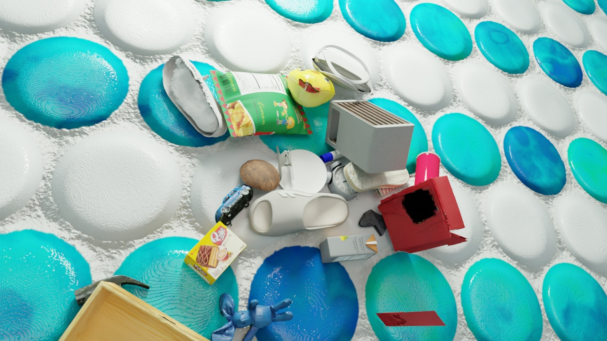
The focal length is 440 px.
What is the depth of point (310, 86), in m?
1.146
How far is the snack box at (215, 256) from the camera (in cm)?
94.7
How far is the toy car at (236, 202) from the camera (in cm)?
101.4
